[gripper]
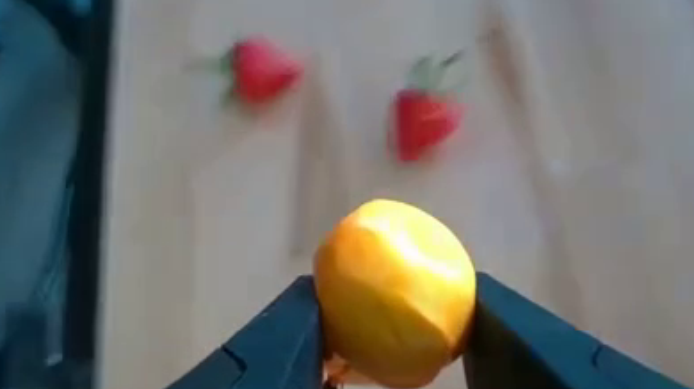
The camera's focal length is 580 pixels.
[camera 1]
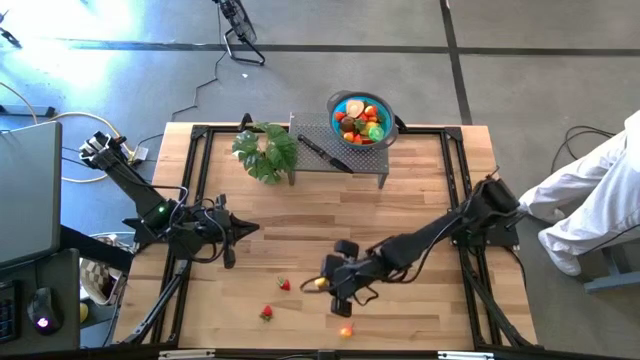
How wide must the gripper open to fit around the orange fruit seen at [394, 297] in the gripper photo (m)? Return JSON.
{"estimate_m": 0.025}
